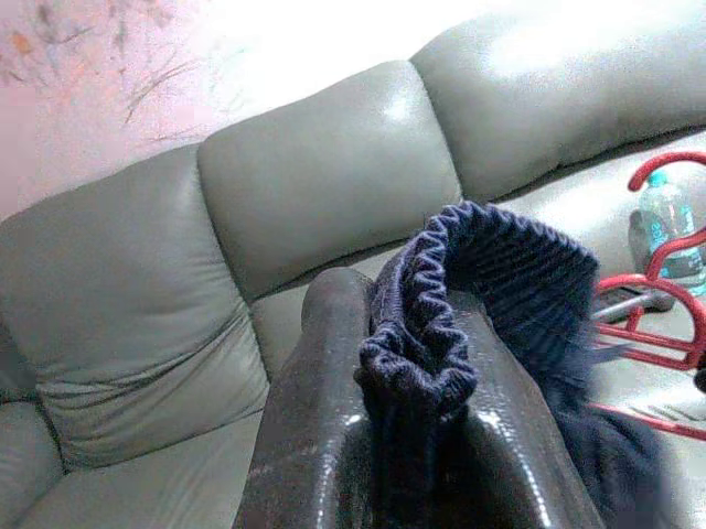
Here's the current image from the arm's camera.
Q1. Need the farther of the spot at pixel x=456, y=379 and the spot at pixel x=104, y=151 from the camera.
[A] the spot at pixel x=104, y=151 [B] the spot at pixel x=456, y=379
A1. [A] the spot at pixel x=104, y=151

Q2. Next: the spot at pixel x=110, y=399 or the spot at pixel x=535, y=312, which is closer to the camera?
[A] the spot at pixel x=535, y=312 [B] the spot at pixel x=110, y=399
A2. [A] the spot at pixel x=535, y=312

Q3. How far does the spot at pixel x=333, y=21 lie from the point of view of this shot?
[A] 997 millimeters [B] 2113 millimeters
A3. [A] 997 millimeters

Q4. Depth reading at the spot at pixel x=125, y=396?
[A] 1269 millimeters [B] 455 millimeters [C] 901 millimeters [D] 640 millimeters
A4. [C] 901 millimeters

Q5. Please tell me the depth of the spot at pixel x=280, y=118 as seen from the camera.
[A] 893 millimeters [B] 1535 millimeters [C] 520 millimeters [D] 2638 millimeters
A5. [A] 893 millimeters

